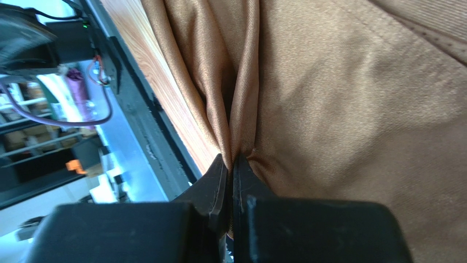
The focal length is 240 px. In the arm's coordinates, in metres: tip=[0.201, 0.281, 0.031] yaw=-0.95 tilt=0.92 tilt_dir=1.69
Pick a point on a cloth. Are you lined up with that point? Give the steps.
Cloth: pixel (323, 92)
Going straight down, the gripper lands at: (250, 147)
Offset right in the image ~ 0.043 m
Offset up in the image ~ 0.049 m
Image right, in the arm's axes = (cos(yaw), sin(yaw)) = (cos(-0.95), sin(-0.95)) = (0.582, -0.813)
Image up, in the arm's axes = (-sin(yaw), cos(yaw)) = (0.813, 0.582)
Move = offset right * image right + offset up * image up = 0.043 * (0.582, -0.813) + 0.049 * (0.813, 0.582) = (0.065, -0.006) m
Target = tip + move = (0.201, 0.281) + (0.065, -0.006) = (0.266, 0.275) m
Distance to move = sqrt(0.065**2 + (-0.006)**2) = 0.065 m
Lined up (within 0.02 m)? 0.065 >= 0.02, so no
